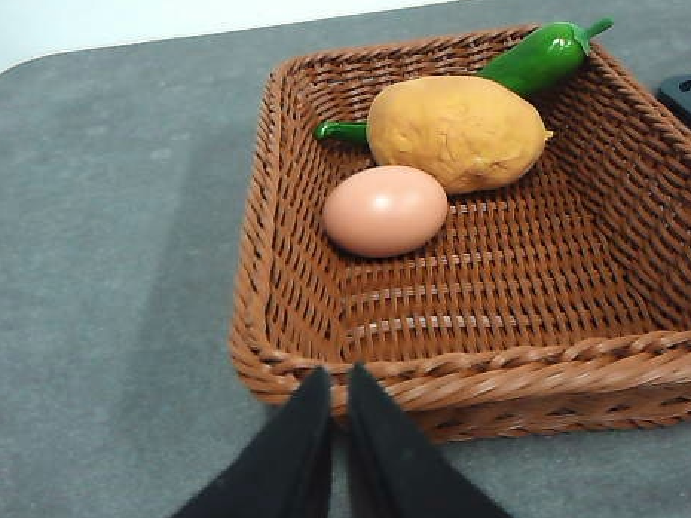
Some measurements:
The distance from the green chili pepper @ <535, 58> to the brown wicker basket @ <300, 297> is 0.208 meters.
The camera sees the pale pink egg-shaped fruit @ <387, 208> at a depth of 0.306 meters.
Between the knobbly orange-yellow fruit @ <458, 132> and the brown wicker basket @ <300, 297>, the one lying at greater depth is the knobbly orange-yellow fruit.
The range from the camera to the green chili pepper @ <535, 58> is 0.376 meters.
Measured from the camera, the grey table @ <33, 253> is 0.383 meters away.
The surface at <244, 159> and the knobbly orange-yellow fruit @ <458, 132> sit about 0.175 meters from each other.
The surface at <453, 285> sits 0.308 meters from the camera.
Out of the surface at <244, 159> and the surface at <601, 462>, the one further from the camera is the surface at <244, 159>.
